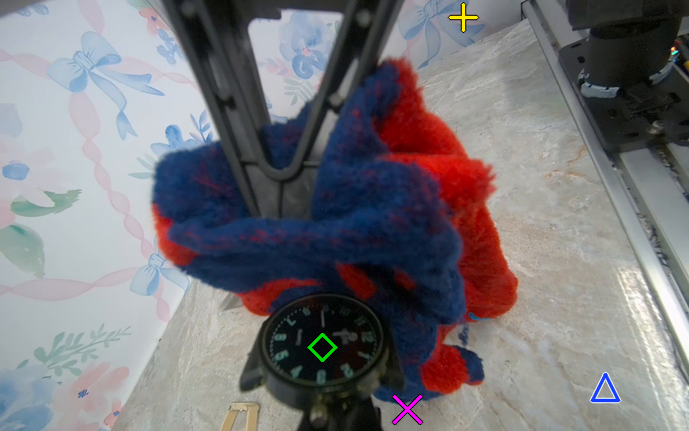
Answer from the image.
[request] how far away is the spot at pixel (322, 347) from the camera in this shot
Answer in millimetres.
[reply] 67
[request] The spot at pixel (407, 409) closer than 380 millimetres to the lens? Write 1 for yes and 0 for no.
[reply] 1
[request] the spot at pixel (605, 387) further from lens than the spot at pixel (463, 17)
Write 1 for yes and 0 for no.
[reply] 0
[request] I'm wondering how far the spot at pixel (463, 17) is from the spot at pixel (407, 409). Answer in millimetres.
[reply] 655
